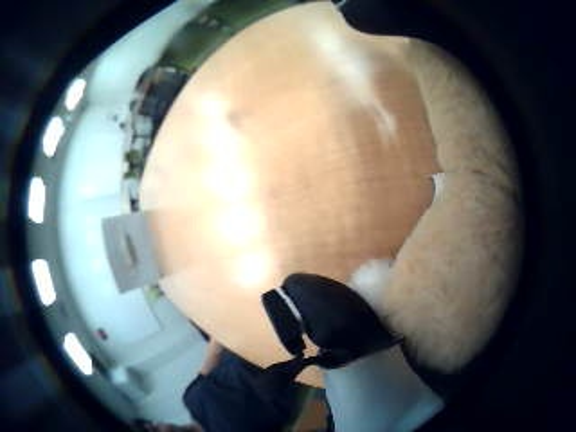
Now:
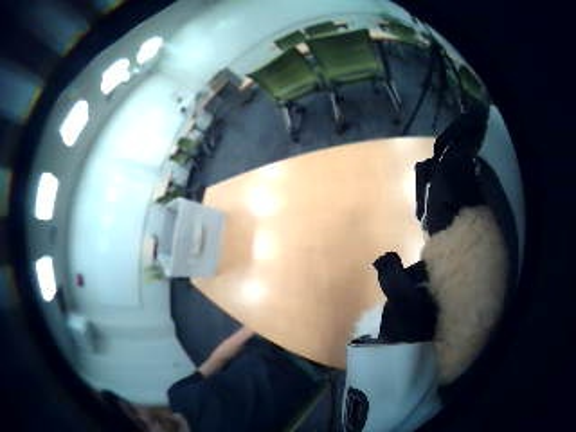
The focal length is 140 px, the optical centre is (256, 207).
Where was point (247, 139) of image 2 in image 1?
hidden
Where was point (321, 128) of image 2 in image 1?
hidden
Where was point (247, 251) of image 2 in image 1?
[162, 246]
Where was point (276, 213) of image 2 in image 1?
[162, 195]
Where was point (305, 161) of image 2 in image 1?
[170, 122]
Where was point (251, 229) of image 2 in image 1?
[157, 222]
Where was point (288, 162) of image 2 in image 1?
[162, 133]
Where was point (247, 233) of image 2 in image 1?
[157, 227]
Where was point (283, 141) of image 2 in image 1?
hidden
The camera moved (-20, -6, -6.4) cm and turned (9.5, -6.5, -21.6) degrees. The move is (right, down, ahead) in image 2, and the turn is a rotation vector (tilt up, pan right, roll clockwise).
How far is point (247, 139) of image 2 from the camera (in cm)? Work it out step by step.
Same point in image 1: hidden, so can't triangulate
Depth ≈ 205.8 cm
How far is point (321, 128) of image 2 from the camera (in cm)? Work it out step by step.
Same point in image 1: hidden, so can't triangulate
Depth ≈ 120.1 cm
